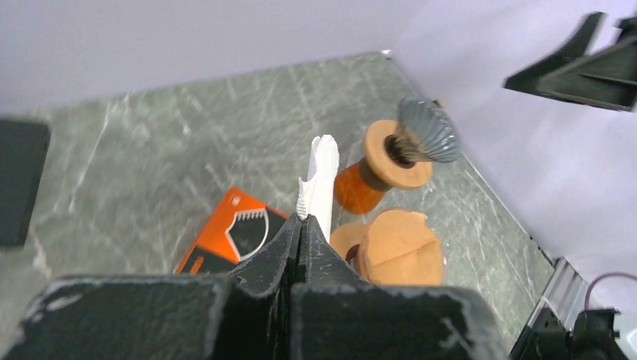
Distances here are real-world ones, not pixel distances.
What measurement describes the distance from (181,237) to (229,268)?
0.315ft

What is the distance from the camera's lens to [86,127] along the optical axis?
0.448 metres

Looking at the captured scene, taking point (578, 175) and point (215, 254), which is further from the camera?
point (578, 175)

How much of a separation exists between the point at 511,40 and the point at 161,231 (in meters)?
0.798

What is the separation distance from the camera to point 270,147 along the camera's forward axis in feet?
1.870

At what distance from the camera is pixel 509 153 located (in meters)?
0.801

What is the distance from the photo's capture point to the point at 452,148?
0.437 meters

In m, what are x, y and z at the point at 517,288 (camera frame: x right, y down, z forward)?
(0.420, 0.223, 0.674)

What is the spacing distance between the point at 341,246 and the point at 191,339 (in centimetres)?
38.6

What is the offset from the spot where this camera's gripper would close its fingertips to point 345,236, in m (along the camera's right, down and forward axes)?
(0.041, 0.053, 0.268)

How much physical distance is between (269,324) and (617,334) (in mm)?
680

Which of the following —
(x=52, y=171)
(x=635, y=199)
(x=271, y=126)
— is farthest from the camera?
(x=635, y=199)

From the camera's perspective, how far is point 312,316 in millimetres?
32

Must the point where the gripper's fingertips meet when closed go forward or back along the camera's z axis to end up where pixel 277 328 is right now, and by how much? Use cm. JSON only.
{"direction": "back", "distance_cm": 9.5}

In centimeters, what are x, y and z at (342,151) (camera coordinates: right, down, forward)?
(5.0, -6.1, 64.2)

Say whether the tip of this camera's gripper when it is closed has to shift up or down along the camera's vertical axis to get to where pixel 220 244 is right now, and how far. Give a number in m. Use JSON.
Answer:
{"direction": "down", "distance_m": 0.058}

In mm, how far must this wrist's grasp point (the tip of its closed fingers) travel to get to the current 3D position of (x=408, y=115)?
334

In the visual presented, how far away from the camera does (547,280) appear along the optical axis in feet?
2.400

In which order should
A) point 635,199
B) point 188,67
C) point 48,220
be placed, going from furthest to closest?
point 635,199 → point 188,67 → point 48,220

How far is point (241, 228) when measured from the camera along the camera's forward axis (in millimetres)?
414

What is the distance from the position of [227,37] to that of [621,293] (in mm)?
1002

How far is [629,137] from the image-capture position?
24.90 inches

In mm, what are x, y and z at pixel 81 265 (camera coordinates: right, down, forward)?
(-273, 96, 371)

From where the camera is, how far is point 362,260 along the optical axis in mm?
322

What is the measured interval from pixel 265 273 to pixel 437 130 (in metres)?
0.405

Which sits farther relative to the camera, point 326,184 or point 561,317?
point 561,317

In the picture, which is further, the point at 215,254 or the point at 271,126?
the point at 271,126
